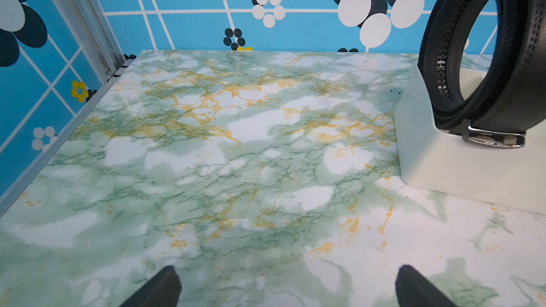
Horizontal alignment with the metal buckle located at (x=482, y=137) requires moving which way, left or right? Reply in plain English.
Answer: The lateral correction needed for the metal buckle located at (x=482, y=137) is to the right.
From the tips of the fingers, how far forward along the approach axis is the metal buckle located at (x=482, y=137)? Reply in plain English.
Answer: Counting only the direction the gripper points, the metal buckle located at (x=482, y=137) is ahead of the jaw tips by 9.6 centimetres.
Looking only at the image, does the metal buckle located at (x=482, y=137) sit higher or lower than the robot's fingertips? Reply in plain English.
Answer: In the image, the metal buckle located at (x=482, y=137) appears higher than the robot's fingertips.
